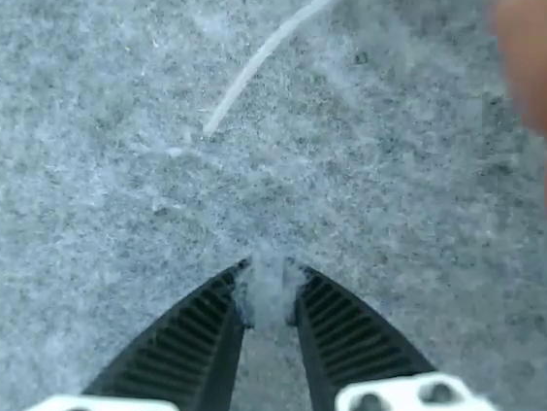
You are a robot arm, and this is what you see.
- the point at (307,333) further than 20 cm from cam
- no
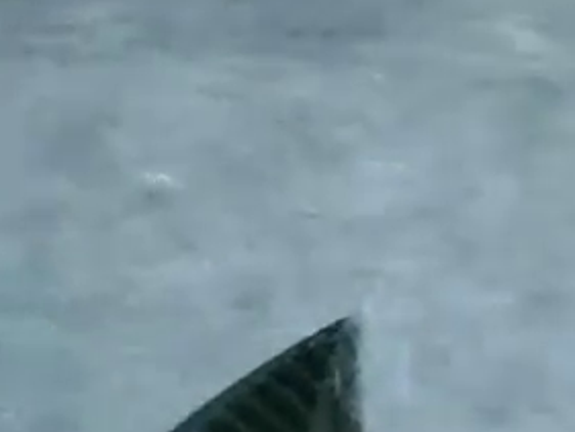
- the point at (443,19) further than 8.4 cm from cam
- yes
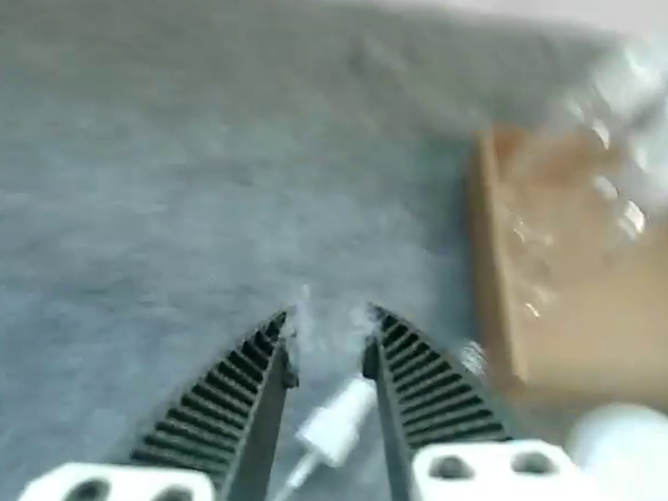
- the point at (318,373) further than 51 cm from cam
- no
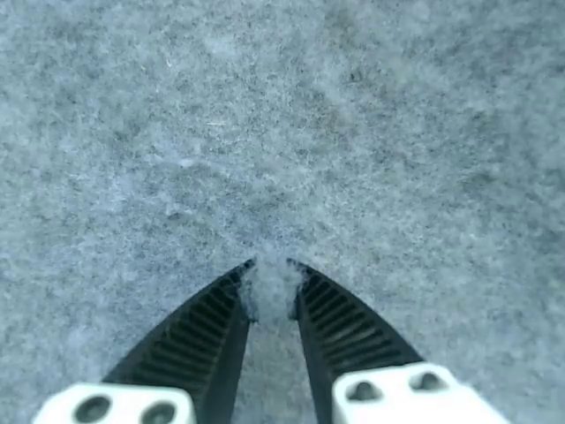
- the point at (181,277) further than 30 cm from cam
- no
